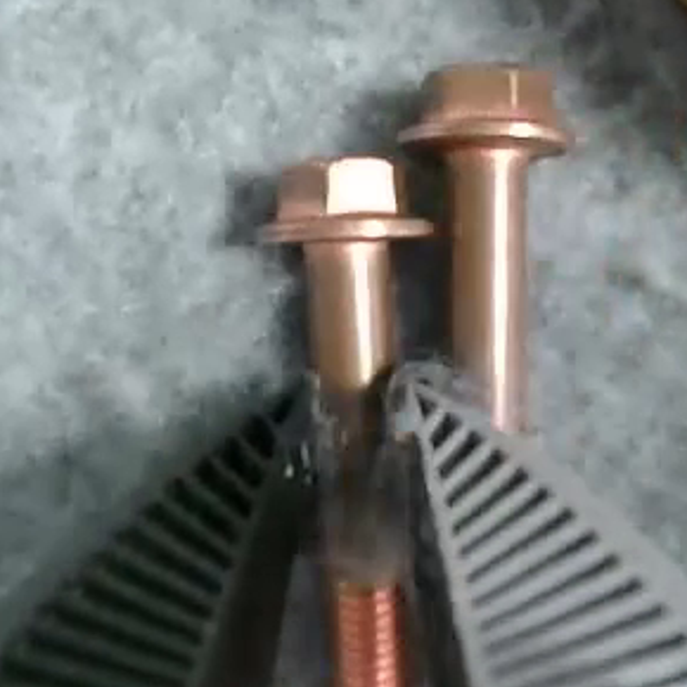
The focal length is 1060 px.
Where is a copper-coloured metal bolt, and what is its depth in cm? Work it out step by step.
Position in the image: (489, 119)
Edge pixels: (452, 350), (497, 64)
Span in pixels = √((497 − 452)² + (350 − 64)²) = 290 px
Actual span ≈ 3.2 cm
Depth = focal length × actual span / span in pixels = 1060 × 3.2 / 290 = 11.7 cm
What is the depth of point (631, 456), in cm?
12.5
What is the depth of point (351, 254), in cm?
11.5
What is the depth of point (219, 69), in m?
0.127
